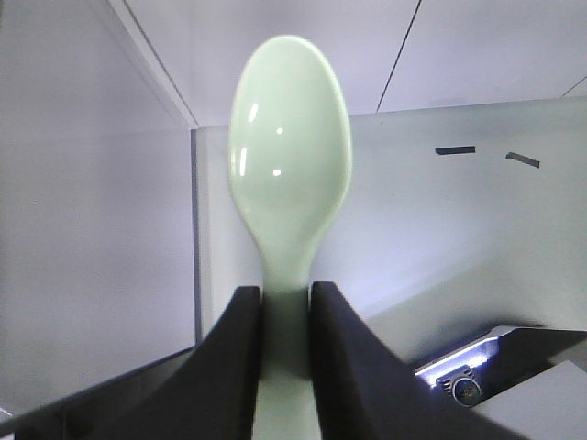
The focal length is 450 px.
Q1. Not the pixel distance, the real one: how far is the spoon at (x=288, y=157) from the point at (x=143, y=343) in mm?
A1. 948 mm

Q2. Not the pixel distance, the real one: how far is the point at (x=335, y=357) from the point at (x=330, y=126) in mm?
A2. 56 mm

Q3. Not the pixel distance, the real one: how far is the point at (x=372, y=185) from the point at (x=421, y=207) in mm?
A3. 141 mm

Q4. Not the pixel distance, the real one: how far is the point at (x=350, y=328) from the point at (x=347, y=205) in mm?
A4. 1146 mm

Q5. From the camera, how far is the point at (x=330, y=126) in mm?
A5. 113 mm

